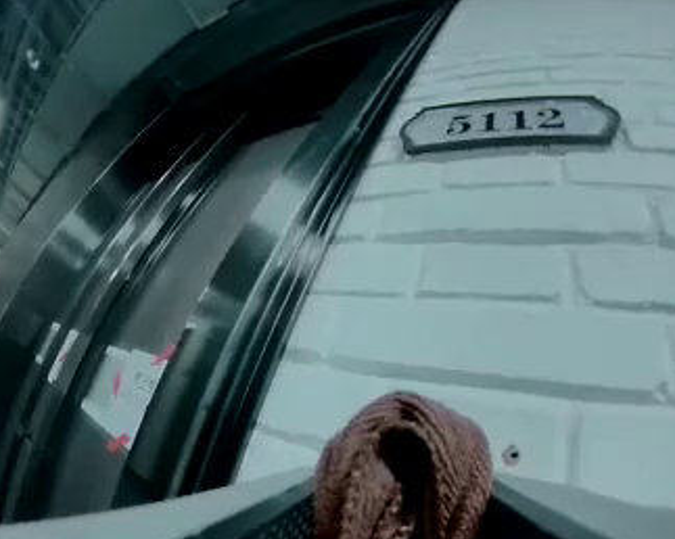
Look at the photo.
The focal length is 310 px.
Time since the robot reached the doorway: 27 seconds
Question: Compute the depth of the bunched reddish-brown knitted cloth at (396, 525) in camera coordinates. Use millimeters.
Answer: 77 mm

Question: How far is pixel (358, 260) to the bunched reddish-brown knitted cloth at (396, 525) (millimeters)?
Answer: 241 mm

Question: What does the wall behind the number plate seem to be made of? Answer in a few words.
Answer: White-painted bricks

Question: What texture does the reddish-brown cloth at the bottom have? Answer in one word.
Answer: Ribbed

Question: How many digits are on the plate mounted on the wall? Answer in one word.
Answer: Four

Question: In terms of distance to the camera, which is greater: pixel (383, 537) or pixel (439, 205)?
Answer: pixel (439, 205)

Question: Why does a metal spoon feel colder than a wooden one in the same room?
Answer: Metal conducts heat away from your hand faster than wood does.

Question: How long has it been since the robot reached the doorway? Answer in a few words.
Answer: 27 seconds

